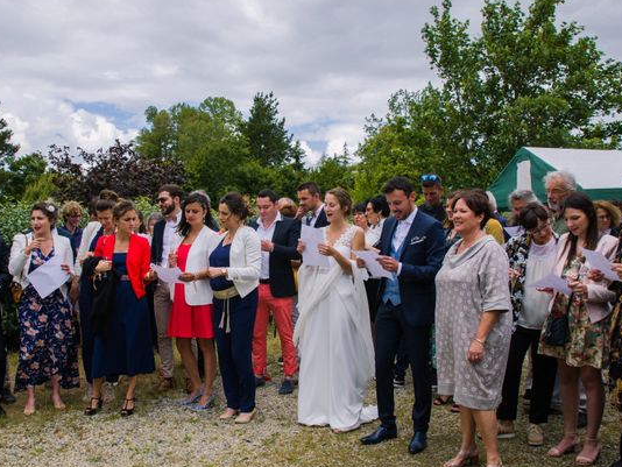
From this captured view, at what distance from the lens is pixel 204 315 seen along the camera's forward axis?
19.8ft

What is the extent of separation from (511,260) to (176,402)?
12.3 ft

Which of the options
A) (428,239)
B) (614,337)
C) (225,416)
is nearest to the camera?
(614,337)

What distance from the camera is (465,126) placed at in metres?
17.9

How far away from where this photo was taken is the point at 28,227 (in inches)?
343

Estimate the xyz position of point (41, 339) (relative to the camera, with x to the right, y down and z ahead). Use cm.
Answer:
(-278, 109, 604)

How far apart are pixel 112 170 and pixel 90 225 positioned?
12.3 metres

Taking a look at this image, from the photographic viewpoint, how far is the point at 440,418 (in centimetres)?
568

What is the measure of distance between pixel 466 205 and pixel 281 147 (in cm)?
5806

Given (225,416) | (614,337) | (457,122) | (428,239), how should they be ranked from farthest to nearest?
(457,122)
(225,416)
(428,239)
(614,337)

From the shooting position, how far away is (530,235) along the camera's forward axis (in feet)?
16.9

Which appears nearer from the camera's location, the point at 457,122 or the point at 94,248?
the point at 94,248

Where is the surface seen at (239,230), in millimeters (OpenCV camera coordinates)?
(-713, -34, 5884)

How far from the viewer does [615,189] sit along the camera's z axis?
10533 mm

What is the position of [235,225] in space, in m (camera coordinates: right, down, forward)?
(-0.75, -0.08, 5.89)

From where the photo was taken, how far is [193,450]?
501 centimetres

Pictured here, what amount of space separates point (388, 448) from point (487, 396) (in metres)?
1.20

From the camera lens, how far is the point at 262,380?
23.0 ft

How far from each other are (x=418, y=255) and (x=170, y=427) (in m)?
2.86

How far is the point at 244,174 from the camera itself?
163ft

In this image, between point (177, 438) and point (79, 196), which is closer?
point (177, 438)

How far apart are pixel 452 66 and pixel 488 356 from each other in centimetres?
1553
